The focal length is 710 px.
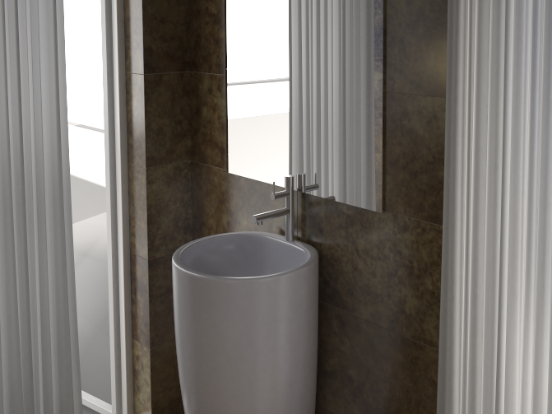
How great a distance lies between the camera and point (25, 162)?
95.8 inches

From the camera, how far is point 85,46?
286 centimetres

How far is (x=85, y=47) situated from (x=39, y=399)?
4.26 ft

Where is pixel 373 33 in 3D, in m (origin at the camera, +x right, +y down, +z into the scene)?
(0.28, -0.50, 2.01)

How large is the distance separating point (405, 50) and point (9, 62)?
4.22 feet

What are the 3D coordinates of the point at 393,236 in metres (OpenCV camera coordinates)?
(0.35, 0.08, 2.12)

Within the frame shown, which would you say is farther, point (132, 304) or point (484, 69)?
point (132, 304)

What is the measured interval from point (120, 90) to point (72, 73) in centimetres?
31

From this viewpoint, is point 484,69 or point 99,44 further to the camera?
point 99,44

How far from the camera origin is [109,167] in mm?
2877

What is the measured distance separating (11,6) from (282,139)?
3.20 ft

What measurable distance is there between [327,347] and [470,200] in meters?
0.82

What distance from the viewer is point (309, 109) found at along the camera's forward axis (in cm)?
228

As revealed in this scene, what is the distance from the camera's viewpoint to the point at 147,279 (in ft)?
9.44

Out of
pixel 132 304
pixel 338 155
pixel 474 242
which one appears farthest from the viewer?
pixel 132 304

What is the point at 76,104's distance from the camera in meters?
2.97

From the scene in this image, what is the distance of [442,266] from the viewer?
1.94 meters

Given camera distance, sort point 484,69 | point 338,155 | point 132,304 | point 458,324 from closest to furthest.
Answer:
point 484,69
point 458,324
point 338,155
point 132,304

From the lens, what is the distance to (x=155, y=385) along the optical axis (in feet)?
9.84

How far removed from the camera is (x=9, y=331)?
2502 mm

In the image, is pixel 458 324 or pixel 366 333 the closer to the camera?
pixel 458 324

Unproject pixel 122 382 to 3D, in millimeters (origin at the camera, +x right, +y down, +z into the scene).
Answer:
(-616, 690, 3105)

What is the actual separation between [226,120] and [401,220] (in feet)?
2.81
